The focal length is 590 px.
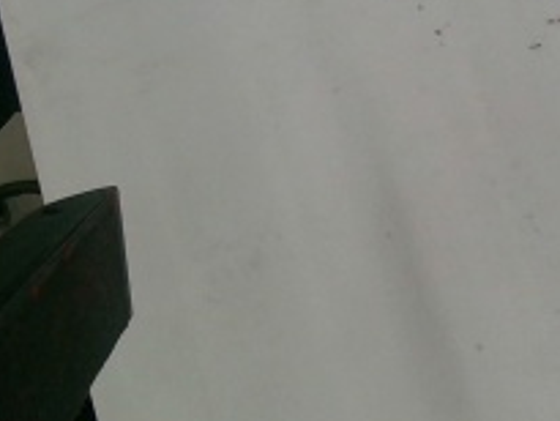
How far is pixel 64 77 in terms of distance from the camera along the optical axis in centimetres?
27.5

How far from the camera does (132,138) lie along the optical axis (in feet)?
0.882

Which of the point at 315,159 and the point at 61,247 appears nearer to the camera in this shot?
the point at 61,247

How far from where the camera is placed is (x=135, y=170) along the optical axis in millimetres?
268

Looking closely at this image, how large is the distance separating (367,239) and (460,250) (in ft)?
0.128

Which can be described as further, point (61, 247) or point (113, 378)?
point (113, 378)

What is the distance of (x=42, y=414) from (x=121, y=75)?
218 mm

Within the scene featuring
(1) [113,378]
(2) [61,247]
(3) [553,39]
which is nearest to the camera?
(2) [61,247]

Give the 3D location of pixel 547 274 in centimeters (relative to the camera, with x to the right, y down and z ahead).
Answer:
(11.1, 2.7, 23.8)

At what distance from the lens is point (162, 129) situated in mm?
267

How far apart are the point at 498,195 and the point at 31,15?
22.5 centimetres

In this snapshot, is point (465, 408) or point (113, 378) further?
point (113, 378)

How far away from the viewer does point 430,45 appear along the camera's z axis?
24.7 centimetres

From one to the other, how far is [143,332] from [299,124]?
0.369ft

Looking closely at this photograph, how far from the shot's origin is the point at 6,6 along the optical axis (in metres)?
0.280

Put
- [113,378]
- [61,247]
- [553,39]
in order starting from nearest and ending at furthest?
[61,247]
[553,39]
[113,378]

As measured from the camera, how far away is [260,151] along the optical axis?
0.259 metres

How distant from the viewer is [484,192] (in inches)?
9.54

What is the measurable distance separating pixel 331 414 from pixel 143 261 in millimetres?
104

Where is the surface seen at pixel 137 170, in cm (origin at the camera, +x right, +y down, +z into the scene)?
(-6.2, -1.8, 26.8)

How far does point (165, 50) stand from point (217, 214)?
77 mm

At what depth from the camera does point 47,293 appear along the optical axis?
75 millimetres

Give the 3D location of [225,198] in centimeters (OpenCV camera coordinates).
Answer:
(-2.3, -0.6, 26.1)
